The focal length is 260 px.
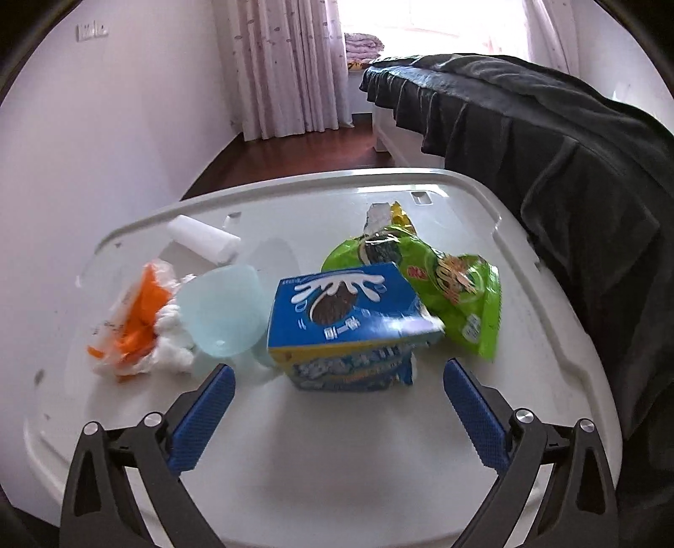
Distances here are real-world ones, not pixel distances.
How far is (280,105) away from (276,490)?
195.2 cm

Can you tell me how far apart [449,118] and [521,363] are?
42.1 centimetres

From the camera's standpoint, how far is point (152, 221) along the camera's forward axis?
31.2 centimetres

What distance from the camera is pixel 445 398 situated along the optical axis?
13.9 cm

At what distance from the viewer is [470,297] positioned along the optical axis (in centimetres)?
13.5

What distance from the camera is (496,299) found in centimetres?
14.6

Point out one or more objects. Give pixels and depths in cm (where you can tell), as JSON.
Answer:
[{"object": "green snack bag", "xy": [455, 291], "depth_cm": 13.7}, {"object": "dark cover", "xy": [548, 139]}, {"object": "white table", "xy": [337, 464], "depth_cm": 12.1}, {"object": "blue cookie box", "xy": [346, 325], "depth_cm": 12.3}, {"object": "pale blue cup", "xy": [221, 314], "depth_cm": 14.2}, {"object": "orange-and-white wrapper", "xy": [135, 325], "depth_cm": 16.0}]

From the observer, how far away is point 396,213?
0.633 ft

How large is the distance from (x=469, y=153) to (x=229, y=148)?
5.270ft

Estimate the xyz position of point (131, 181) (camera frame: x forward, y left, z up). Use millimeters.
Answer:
(612, 723, 382)

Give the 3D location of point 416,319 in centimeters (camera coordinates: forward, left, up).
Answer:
(12.0, -3.7, -1.3)

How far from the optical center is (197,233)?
24.1cm

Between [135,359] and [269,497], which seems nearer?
[269,497]

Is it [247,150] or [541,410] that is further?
[247,150]

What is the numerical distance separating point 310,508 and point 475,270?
0.566ft

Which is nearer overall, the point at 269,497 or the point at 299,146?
the point at 269,497

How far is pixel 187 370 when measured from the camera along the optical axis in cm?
15.5

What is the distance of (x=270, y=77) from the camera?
1.226 m
